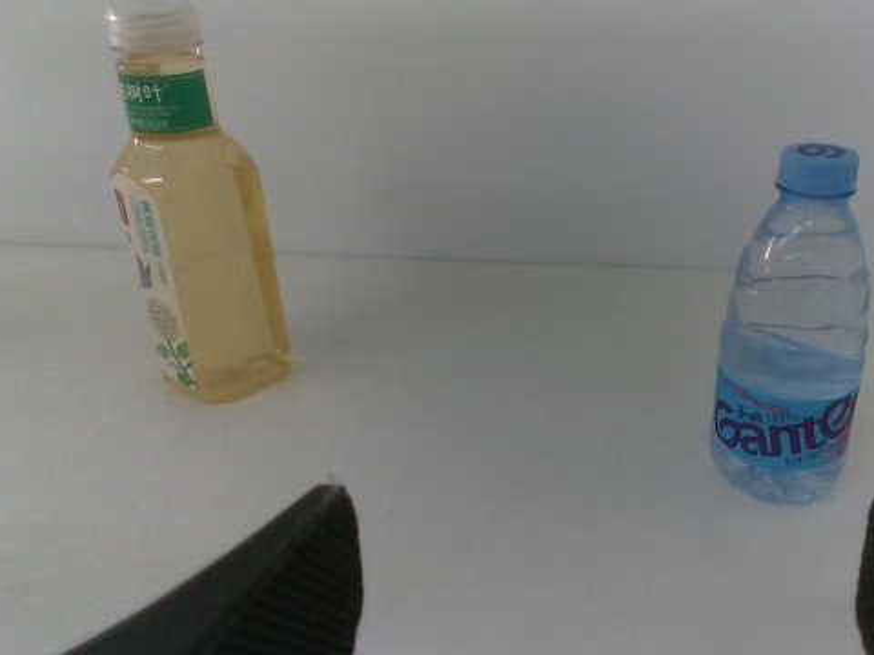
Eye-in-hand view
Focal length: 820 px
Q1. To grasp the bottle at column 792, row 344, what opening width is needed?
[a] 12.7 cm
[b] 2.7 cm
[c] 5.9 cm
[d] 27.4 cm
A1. c

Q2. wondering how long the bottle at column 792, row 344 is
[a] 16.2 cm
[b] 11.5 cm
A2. a

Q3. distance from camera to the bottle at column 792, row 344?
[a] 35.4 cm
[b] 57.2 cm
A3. a

